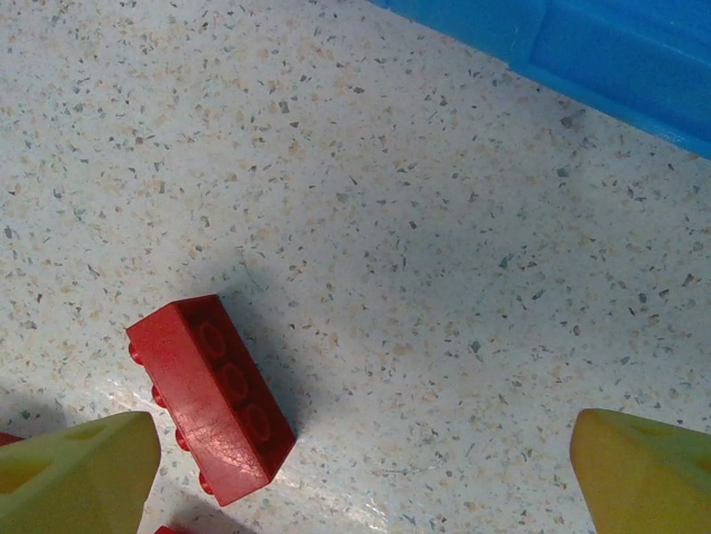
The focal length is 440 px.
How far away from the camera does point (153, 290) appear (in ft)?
0.552

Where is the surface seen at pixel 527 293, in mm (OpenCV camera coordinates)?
(60, 8, 152)

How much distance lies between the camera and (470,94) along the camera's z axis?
15.3 centimetres

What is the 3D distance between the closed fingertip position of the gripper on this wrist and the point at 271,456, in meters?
0.060

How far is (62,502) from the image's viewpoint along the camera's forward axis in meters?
0.066

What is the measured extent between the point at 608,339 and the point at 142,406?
175 mm

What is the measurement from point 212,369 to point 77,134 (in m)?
0.113

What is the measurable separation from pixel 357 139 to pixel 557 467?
0.137 m

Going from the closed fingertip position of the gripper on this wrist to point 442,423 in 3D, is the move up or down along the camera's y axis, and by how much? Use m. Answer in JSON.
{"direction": "down", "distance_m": 0.020}

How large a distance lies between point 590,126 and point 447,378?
10.1cm

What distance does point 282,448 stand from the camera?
14.8 centimetres

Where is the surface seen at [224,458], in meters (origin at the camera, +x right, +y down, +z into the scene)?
(-0.041, 0.058, 0.134)

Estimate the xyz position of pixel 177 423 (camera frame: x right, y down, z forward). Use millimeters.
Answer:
(-56, 47, 135)

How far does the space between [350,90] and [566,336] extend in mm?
116

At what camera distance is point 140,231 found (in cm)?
16.8

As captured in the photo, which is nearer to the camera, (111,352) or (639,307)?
(639,307)

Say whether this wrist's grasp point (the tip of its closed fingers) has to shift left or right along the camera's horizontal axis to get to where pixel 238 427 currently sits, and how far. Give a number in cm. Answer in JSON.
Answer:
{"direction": "left", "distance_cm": 3.8}

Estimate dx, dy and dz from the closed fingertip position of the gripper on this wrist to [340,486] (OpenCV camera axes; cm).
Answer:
(-0.8, 4.6, 6.8)

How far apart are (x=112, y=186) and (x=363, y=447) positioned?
139 millimetres

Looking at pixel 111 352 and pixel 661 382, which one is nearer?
pixel 661 382

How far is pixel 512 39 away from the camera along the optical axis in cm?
11.7

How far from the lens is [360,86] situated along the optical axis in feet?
0.516

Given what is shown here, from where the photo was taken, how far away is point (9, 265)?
0.574 ft

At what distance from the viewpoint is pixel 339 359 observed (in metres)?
0.160
